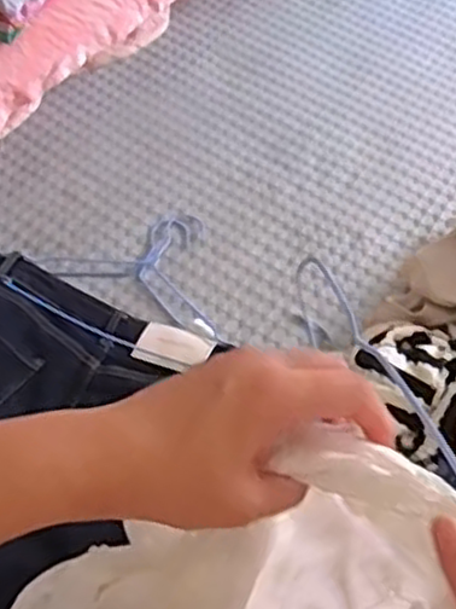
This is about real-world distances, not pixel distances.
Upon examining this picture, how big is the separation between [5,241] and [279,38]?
0.587 meters

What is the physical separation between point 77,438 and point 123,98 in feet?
3.141

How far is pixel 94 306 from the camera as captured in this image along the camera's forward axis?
1041mm

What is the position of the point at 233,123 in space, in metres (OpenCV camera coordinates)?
(0.008, -0.278, 1.236)

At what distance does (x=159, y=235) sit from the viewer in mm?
1100

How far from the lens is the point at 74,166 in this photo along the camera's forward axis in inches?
45.88

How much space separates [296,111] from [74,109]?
0.344m

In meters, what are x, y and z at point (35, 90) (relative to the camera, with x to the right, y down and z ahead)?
(-0.266, -0.297, 1.111)

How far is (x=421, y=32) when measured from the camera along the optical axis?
136.3 centimetres

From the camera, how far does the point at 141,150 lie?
1.200 m

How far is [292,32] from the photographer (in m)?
1.356

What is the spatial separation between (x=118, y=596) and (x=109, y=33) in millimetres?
841

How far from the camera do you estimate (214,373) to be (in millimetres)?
381

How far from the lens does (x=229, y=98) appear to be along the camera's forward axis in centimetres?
126.8

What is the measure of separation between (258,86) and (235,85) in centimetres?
3.7

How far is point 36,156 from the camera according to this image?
116.5 centimetres

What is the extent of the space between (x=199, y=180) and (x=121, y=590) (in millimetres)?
718

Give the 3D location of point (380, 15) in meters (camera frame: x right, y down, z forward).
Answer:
(0.264, -0.502, 1.380)
